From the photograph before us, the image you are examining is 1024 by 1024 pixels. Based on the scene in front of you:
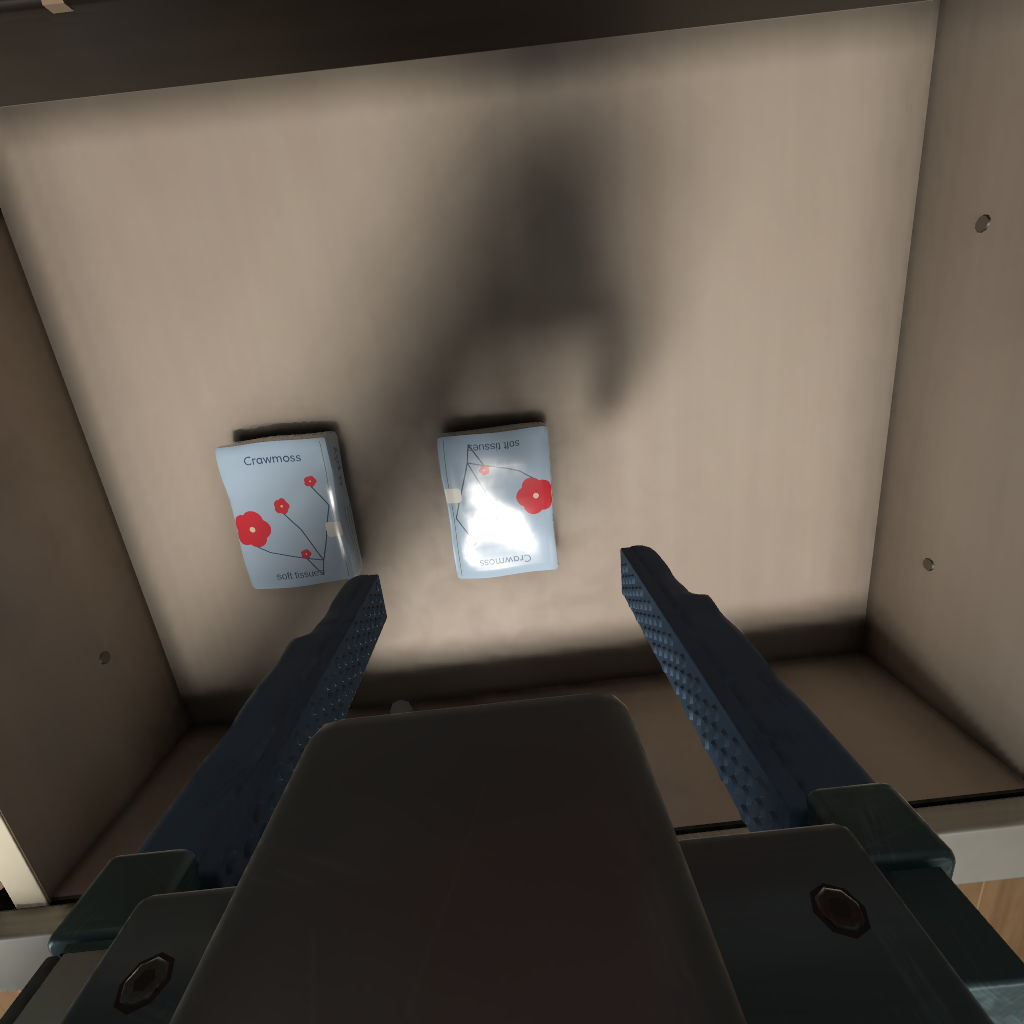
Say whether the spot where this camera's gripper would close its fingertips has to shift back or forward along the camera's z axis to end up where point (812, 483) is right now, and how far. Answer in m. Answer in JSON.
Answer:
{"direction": "forward", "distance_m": 0.116}

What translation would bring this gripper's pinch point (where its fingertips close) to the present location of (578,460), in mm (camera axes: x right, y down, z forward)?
(41, -53, 107)

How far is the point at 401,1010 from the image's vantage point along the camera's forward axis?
2.6 centimetres

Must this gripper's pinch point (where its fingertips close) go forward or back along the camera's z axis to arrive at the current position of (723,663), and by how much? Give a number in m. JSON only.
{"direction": "back", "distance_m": 0.068}

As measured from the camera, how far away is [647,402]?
0.873 feet

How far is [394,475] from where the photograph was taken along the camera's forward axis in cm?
27.3

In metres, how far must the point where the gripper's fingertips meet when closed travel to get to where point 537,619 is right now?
0.14

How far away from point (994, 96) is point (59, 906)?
1.720ft

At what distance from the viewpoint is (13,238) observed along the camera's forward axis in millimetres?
233

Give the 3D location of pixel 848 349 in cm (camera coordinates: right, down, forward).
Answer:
(18.0, -8.7, 26.1)

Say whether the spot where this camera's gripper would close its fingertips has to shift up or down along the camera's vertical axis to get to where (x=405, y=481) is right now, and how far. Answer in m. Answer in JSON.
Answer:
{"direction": "up", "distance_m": 0.041}

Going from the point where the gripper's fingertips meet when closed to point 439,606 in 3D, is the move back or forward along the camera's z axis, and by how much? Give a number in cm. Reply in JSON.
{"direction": "forward", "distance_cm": 13.1}

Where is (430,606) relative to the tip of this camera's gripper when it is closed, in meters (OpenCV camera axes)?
(-0.046, 0.033, 0.131)

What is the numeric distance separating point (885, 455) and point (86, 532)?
0.44 metres

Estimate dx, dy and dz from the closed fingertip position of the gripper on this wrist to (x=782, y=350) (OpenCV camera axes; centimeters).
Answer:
(14.7, -11.0, 9.3)

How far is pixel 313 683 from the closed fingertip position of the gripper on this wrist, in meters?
0.07

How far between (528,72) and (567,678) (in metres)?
0.32

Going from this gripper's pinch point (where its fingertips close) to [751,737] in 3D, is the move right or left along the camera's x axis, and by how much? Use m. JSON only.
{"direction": "right", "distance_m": 0.043}

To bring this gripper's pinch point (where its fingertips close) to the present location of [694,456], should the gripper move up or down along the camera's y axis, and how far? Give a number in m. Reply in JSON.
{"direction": "up", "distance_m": 0.055}

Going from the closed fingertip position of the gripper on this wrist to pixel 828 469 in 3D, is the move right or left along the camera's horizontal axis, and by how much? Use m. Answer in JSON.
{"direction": "right", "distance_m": 0.185}
